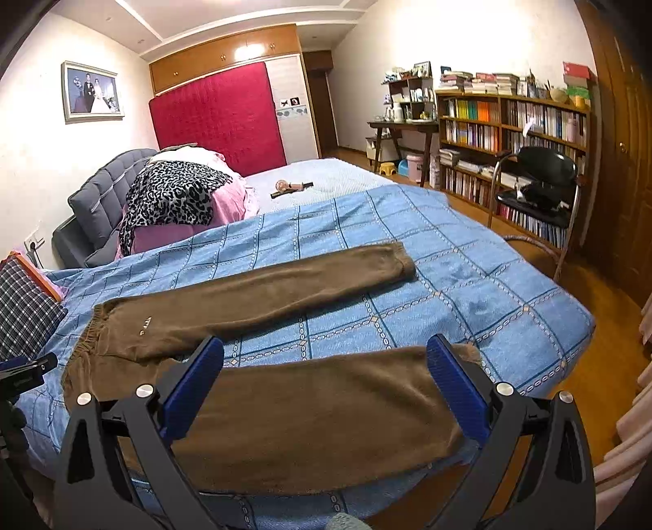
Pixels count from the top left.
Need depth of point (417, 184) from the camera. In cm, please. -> About 272.4 cm
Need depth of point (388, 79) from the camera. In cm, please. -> About 262.4 cm
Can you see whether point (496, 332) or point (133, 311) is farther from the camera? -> Point (133, 311)
